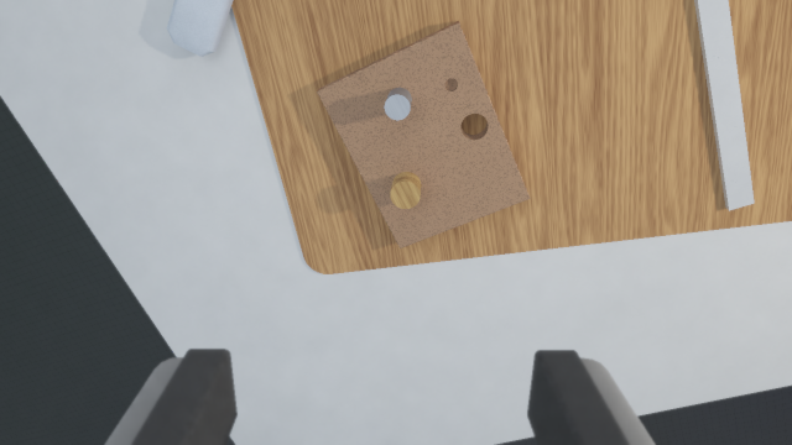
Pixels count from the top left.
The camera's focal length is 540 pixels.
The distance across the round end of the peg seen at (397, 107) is 0.015 meters.
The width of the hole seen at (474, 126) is 0.016 meters.
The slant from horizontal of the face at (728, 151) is 1°.
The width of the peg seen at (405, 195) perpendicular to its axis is 0.018 meters.
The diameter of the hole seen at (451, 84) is 0.008 meters.
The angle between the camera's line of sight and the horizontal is 64°.
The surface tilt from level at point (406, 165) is 1°.
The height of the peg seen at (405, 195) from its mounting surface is 0.016 meters.
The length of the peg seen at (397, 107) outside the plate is 0.019 meters.
